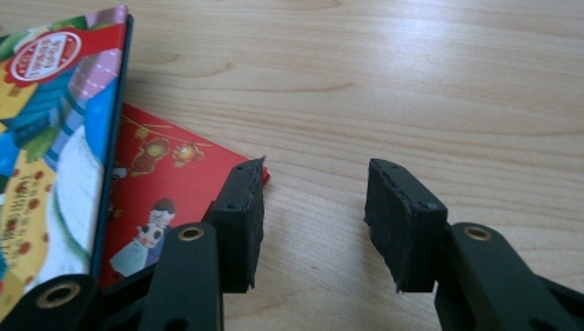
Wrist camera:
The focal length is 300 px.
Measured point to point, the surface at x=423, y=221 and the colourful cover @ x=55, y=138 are 5 inches apart.
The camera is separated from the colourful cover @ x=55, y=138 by 4 inches.
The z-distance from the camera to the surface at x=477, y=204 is 4 inches.
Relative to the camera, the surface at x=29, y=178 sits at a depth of 4 inches.
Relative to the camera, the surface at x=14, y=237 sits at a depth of 4 inches.
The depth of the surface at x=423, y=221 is 3 inches.
